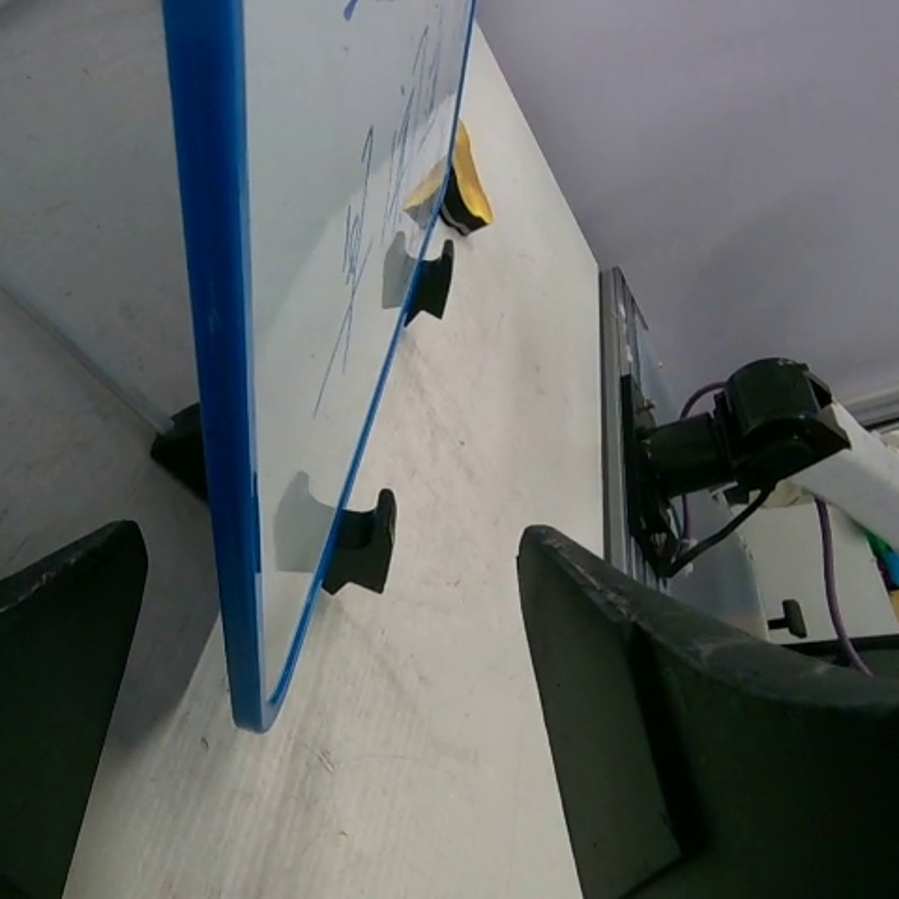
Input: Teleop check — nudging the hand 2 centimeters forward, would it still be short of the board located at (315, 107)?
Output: No.
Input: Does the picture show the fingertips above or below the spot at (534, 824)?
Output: Above.
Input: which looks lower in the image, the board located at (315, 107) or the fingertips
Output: The fingertips.
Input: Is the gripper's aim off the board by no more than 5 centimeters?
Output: No.
